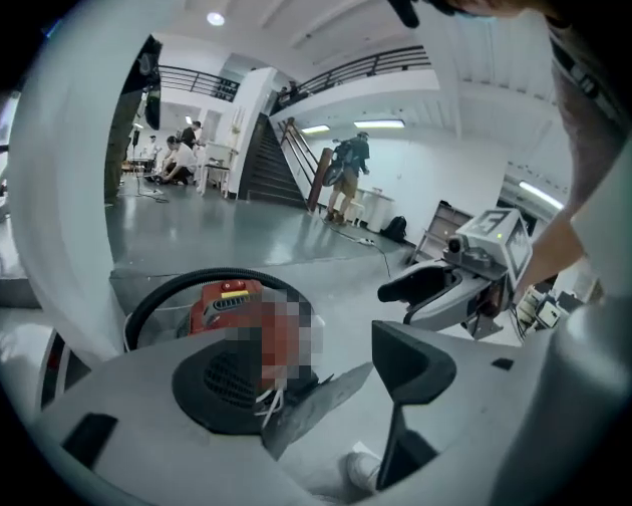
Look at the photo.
Is the vacuum at (x=228, y=302) or is the spot at (x=185, y=182) the farther one from the camera? Answer in JSON. Answer: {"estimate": "spot at (x=185, y=182)"}
Which is closer to the camera if you compare the spot at (x=241, y=155) and the spot at (x=258, y=180)? Answer in JSON. Answer: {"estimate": "spot at (x=241, y=155)"}
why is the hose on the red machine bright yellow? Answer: it isn't, the hose is black
As seen in the photo, which lies farther from the camera: the spot at (x=388, y=144) or the spot at (x=435, y=170)? Answer in JSON. Answer: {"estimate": "spot at (x=388, y=144)"}
Compute the depth of the spot at (x=409, y=257) in camera coordinates. In feet, please. Roughly is fine. Answer in JSON. Answer: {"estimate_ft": 8}
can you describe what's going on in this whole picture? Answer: it's a wide fisheye view of a big white-walled room with a shiny grey floor, a dark staircase and an upper level with railings. a red machine with a black hose sits close to the camera, partly pixelated, next to grey gripper parts. a few people are in the background, some sitting and one standing near the stairs.
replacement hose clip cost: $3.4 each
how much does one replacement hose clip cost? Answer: $3.4 each
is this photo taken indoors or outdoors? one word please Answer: indoors
